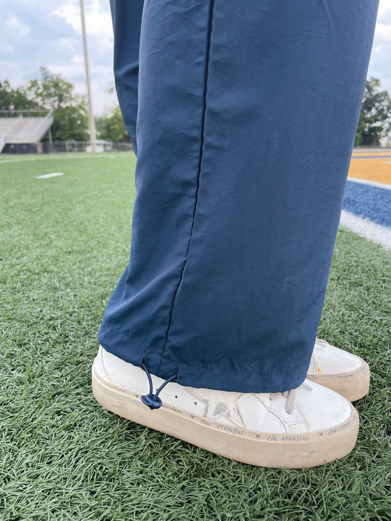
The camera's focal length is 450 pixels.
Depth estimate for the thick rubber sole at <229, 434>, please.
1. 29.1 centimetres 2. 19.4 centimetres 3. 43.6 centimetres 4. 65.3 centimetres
3
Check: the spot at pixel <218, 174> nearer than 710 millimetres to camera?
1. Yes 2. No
1
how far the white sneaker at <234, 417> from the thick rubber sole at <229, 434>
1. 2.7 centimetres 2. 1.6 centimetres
2
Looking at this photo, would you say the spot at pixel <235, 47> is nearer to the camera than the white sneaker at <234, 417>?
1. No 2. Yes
2
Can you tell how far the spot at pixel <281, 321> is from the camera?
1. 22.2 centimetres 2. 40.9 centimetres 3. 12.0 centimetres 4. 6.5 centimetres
2
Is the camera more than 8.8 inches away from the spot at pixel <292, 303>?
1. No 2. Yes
2
